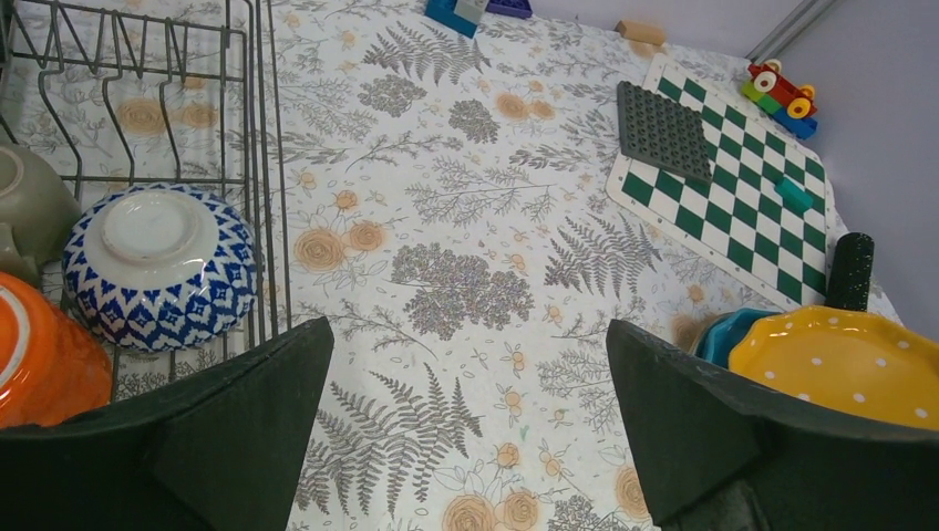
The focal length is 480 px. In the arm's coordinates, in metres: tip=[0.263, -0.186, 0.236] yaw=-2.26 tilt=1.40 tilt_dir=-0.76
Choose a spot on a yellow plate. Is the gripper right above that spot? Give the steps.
Yellow plate: pixel (839, 358)
Spot straight below the gripper: (356, 445)
Gap right in the image ≈ 0.411 m
Gap up in the image ≈ 0.083 m
Image right, in the arm's axes = (cos(yaw), sin(yaw)) = (cos(-2.26), sin(-2.26)) = (-0.636, -0.772)
Image up, in the arm's axes = (-sin(yaw), cos(yaw)) = (0.772, -0.636)
Move = gap right × image right + gap up × image up = 0.411 × (-0.636, -0.772) + 0.083 × (0.772, -0.636) = (-0.197, -0.370) m
New position = tip + move = (0.263, -0.186) + (-0.197, -0.370) = (0.066, -0.556) m
Length of the move = √((-0.197)² + (-0.370)²) = 0.419 m
Lined up (within 0.02 m)? 0.419 ≥ 0.02, so no
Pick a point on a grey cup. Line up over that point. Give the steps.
Grey cup: pixel (40, 210)
Spot straight below the gripper: (356, 445)
Gap right in the image ≈ -0.203 m
Gap up in the image ≈ 0.108 m
Image right, in the arm's axes = (cos(yaw), sin(yaw)) = (cos(-2.26), sin(-2.26)) = (-0.636, -0.772)
Image up, in the arm's axes = (-sin(yaw), cos(yaw)) = (0.772, -0.636)
Move = gap right × image right + gap up × image up = -0.203 × (-0.636, -0.772) + 0.108 × (0.772, -0.636) = (0.212, 0.088) m
New position = tip + move = (0.263, -0.186) + (0.212, 0.088) = (0.475, -0.098) m
Length of the move = √(0.212² + 0.088²) = 0.230 m
Lined up before moving (within 0.02 m)? 0.230 ≥ 0.02, so no
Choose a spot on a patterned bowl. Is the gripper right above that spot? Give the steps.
Patterned bowl: pixel (157, 259)
Spot straight below the gripper: (356, 445)
Gap right in the image ≈ -0.133 m
Gap up in the image ≈ 0.082 m
Image right, in the arm's axes = (cos(yaw), sin(yaw)) = (cos(-2.26), sin(-2.26)) = (-0.636, -0.772)
Image up, in the arm's axes = (-sin(yaw), cos(yaw)) = (0.772, -0.636)
Move = gap right × image right + gap up × image up = -0.133 × (-0.636, -0.772) + 0.082 × (0.772, -0.636) = (0.148, 0.051) m
New position = tip + move = (0.263, -0.186) + (0.148, 0.051) = (0.411, -0.135) m
Length of the move = √(0.148² + 0.051²) = 0.157 m
Lined up (within 0.02 m)? 0.157 ≥ 0.02, so no
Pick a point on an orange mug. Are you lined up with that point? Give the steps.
Orange mug: pixel (53, 358)
Spot straight below the gripper: (356, 445)
Gap right in the image ≈ -0.153 m
Gap up in the image ≈ 0.014 m
Image right, in the arm's axes = (cos(yaw), sin(yaw)) = (cos(-2.26), sin(-2.26)) = (-0.636, -0.772)
Image up, in the arm's axes = (-sin(yaw), cos(yaw)) = (0.772, -0.636)
Move = gap right × image right + gap up × image up = -0.153 × (-0.636, -0.772) + 0.014 × (0.772, -0.636) = (0.108, 0.109) m
New position = tip + move = (0.263, -0.186) + (0.108, 0.109) = (0.371, -0.077) m
Length of the move = √(0.108² + 0.109²) = 0.153 m
Lined up (within 0.02 m)? 0.153 ≥ 0.02, so no
